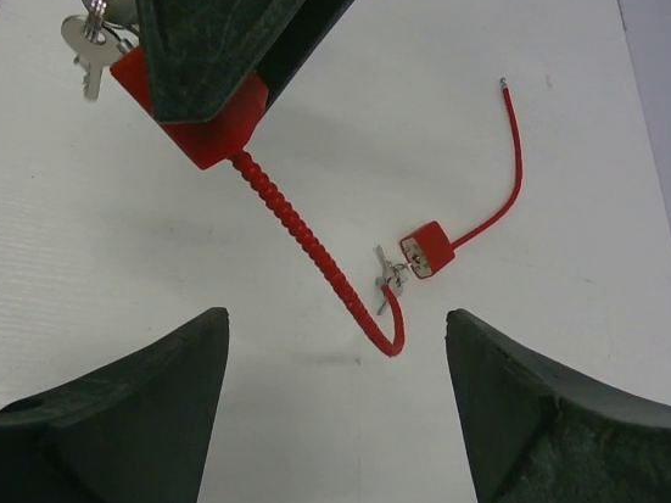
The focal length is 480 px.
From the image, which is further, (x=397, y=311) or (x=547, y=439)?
(x=397, y=311)

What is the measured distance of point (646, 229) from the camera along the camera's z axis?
0.559 metres

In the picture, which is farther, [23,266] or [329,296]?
[329,296]

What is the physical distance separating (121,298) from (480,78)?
1.298 feet

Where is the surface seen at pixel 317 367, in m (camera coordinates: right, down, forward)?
(-0.011, 0.072, 0.294)

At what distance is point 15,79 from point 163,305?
145 mm

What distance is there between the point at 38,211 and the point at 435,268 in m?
0.249

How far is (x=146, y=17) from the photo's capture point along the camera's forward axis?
9.3 centimetres

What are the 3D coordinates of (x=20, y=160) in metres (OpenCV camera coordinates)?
(-0.163, -0.047, 0.246)

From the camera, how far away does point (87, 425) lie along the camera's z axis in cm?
6.5

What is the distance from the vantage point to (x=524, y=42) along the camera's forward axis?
54.4 centimetres

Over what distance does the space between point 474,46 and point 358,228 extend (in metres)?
0.272

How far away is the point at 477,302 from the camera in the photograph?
0.381m

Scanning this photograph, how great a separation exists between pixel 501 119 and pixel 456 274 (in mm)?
190

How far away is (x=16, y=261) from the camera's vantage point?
231 millimetres

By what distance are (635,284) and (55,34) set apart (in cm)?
56.3

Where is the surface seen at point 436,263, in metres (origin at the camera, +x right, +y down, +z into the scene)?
(0.074, 0.009, 0.347)

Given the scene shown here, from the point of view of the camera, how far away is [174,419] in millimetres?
99

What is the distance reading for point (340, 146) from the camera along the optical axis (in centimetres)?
35.7

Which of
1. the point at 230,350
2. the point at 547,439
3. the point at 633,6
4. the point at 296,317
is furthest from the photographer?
the point at 633,6

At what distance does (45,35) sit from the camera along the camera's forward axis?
272 mm

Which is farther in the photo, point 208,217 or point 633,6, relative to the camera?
point 633,6

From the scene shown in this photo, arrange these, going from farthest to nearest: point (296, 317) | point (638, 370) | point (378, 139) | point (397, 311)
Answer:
point (638, 370) → point (378, 139) → point (397, 311) → point (296, 317)
